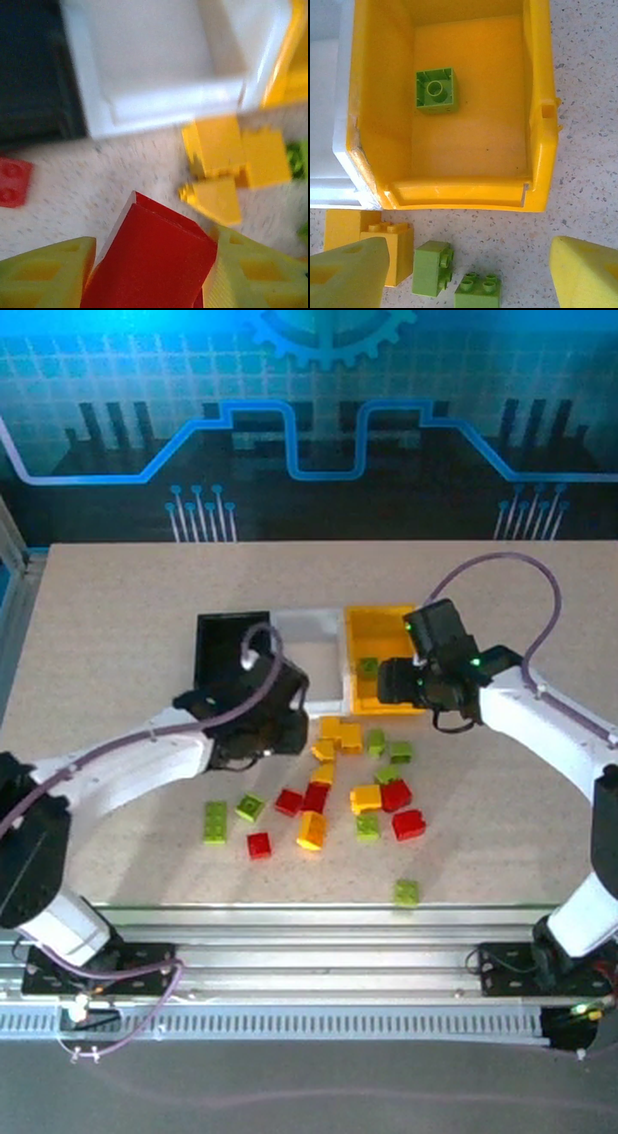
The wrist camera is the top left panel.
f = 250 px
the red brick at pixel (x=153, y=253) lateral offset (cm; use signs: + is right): 0.2
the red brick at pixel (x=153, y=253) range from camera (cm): 7.2
